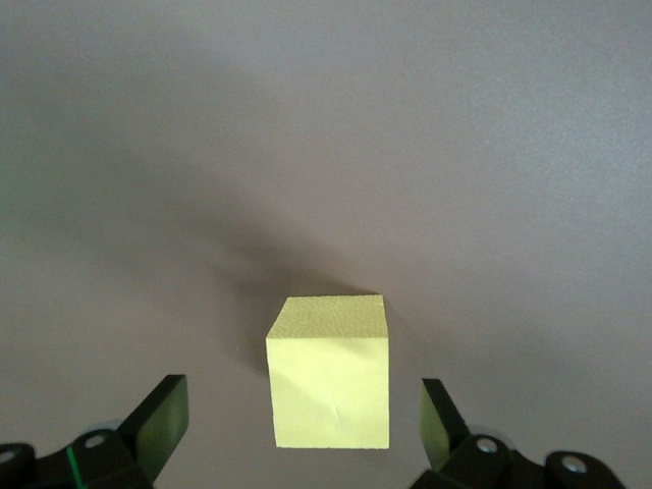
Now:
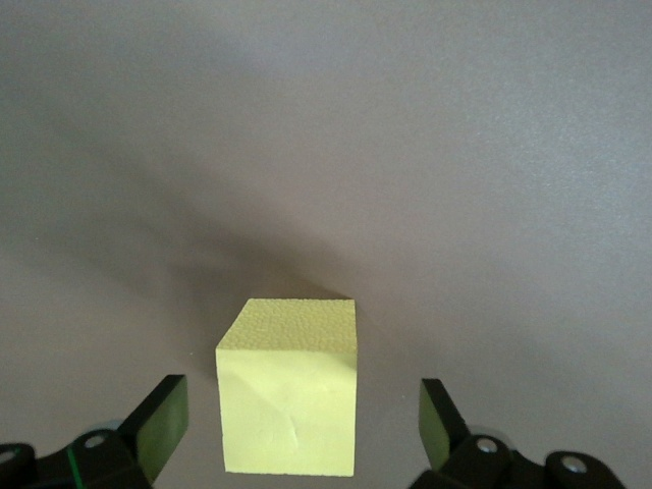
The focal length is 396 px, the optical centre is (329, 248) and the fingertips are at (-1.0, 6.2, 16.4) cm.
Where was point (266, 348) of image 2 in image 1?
[309, 337]
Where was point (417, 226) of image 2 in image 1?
[436, 226]
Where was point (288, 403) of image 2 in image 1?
[329, 384]
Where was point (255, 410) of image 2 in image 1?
[301, 391]
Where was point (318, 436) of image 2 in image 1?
[356, 413]
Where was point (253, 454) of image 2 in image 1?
[300, 431]
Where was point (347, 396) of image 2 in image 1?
[381, 376]
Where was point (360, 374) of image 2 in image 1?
[391, 359]
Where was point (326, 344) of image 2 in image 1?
[360, 332]
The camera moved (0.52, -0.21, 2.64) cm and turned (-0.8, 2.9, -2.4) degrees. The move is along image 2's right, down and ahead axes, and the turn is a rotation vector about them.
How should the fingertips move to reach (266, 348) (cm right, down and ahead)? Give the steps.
Same point in image 1: (309, 337)
Lens distortion: small
With the camera's turn undone = (309, 337) rotated by (0.8, -2.9, 2.4) degrees = (285, 330)
Disparity in x = 285 - 266 = 19 px
Pixels from centre = 285 - 329 = -44 px
Depth = (focal length * move right - pixels from centre * move ahead) / disparity = (396 * 0.52 - (-44) * 2.64) / 19 = (205.92 - (-116.16)) / 19 = 322.08 / 19 = 17.0 cm
Right of the camera = (x - centre x) * depth / focal length = (266 - 329) * 17.0 / 396 = -2.7 cm
Down from the camera = (y - centre y) * depth / focal length = (348 - 248) * 17.0 / 396 = 4.3 cm
Offset = (right, down, depth) - fingertips = (-2.7, 4.3, 17.0) - (-1.0, 6.2, 16.4) = (-1.7, -1.9, 0.6) cm
Is that point where the fingertips would close? no
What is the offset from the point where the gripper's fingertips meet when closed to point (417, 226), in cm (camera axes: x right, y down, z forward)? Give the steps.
Same point in image 1: (436, 226)
Lens distortion: small
With the camera's turn undone = (436, 226) rotated by (0.8, -2.9, 2.4) degrees = (416, 225)
Disparity in x = 416 - 417 = -1 px, too small to triangulate
Estimated depth: about 20.2 cm
Right of the camera = (x - centre x) * depth / focal length = (417 - 329) * 20.2 / 396 = 4.5 cm
Down from the camera = (y - centre y) * depth / focal length = (226 - 248) * 20.2 / 396 = -1.1 cm
Offset = (right, down, depth) - fingertips = (4.5, -1.1, 20.2) - (-1.0, 6.2, 16.4) = (5.5, -7.3, 3.8) cm
Is that point where the fingertips would close? no
